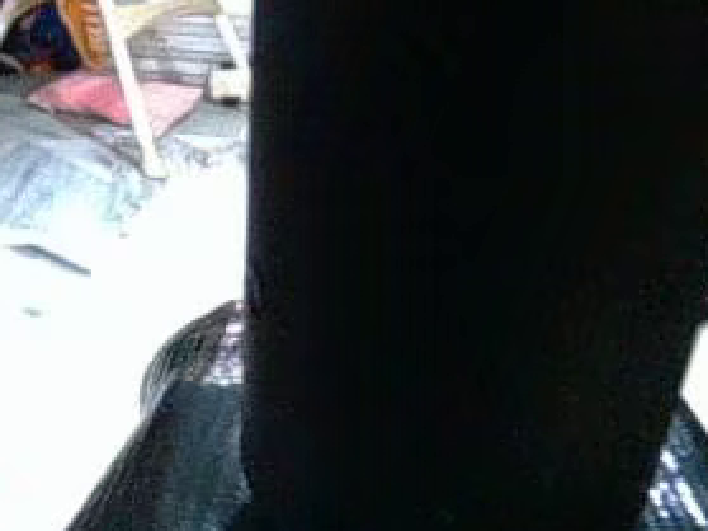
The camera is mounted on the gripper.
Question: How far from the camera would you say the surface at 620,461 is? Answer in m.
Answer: The range from the camera to the surface at 620,461 is 0.059 m.

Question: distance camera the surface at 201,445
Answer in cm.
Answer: The surface at 201,445 has a depth from the camera of 6.8 cm.

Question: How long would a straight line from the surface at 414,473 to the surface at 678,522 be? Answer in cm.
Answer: Measured in 3D, the distance from the surface at 414,473 to the surface at 678,522 is 1.9 cm.

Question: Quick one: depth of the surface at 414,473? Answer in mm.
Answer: From where the picture was taken, the surface at 414,473 is about 56 mm away.

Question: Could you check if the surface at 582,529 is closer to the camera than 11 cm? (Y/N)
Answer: Y.

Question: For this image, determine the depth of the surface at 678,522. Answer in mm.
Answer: The range from the camera to the surface at 678,522 is 65 mm.

